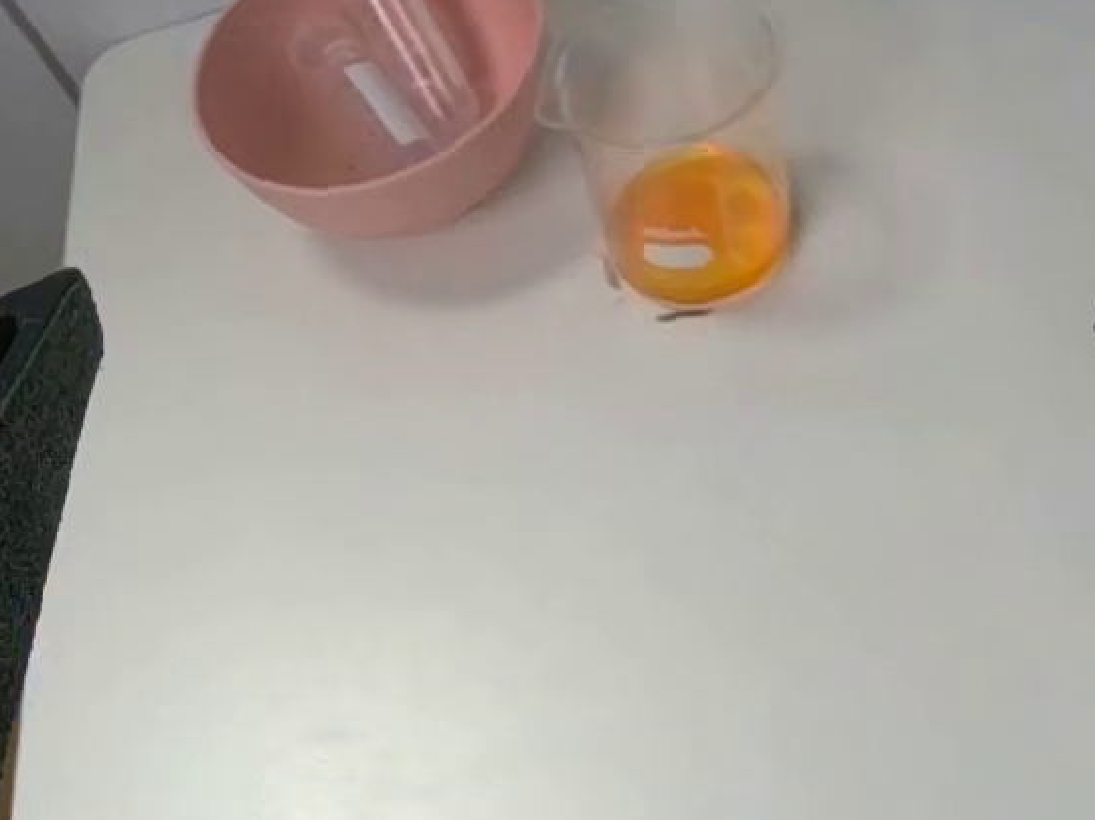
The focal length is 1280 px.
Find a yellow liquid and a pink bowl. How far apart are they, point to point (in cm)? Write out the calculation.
Yellow liquid: at (698, 226), depth ≈ 46.2 cm
Pink bowl: at (293, 137), depth ≈ 57.4 cm
Difference across the image ≈ 17.3 cm
Depth difference = 57.4 − 46.2 = 11.2 cm
Total distance = √(difference across the image² + depth difference²) = √(17.3² + 11.2²) = 20.6 cm
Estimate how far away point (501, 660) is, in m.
0.452
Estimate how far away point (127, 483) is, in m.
0.534
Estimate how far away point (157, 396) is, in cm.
55.3
